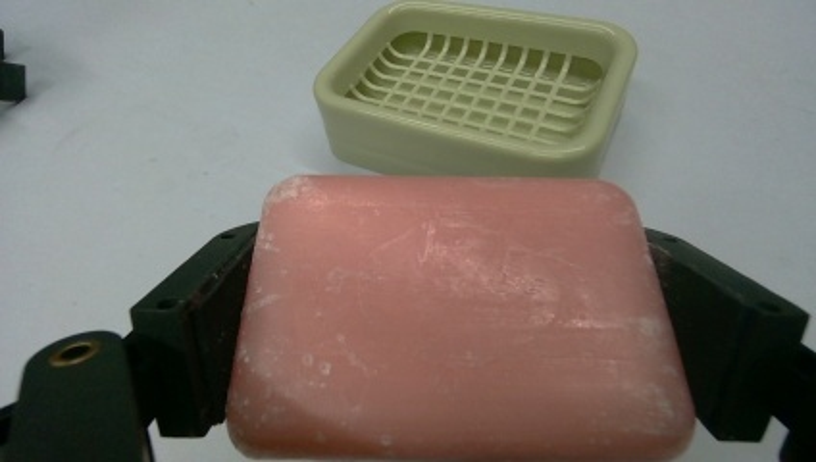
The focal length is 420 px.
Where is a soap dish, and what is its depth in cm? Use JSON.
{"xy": [480, 89], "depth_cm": 18.9}
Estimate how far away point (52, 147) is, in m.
0.241
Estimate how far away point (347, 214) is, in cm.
7.6
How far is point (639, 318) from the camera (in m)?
0.066
